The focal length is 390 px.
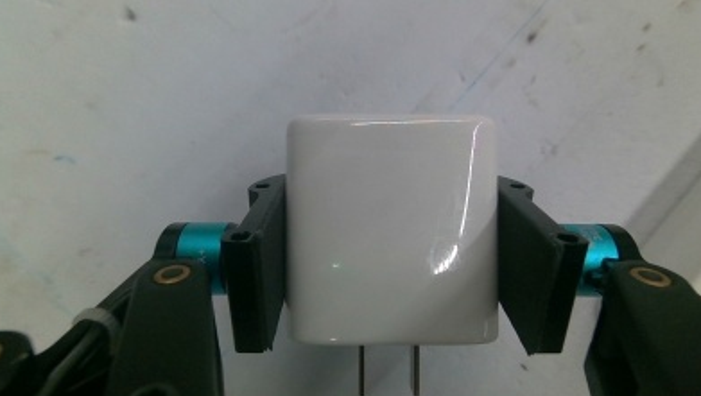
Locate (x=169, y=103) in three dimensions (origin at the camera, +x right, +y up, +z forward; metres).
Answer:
(-0.065, 0.034, 0.140)

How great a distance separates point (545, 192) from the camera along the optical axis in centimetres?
13.3

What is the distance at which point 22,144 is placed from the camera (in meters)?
0.14

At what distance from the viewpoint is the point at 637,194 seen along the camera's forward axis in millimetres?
132

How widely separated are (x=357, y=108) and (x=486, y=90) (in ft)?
0.15

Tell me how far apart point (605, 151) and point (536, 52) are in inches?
1.67

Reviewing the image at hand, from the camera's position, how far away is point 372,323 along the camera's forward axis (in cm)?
8.7

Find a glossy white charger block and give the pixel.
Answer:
(391, 228)

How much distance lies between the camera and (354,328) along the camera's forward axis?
0.285 ft

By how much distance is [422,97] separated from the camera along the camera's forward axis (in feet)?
0.45

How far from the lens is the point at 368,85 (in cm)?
13.9

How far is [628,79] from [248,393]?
0.560 feet

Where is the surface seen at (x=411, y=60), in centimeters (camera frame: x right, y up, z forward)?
(2.2, 5.0, 14.0)

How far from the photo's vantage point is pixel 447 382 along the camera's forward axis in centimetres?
12.6

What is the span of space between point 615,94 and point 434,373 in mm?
116
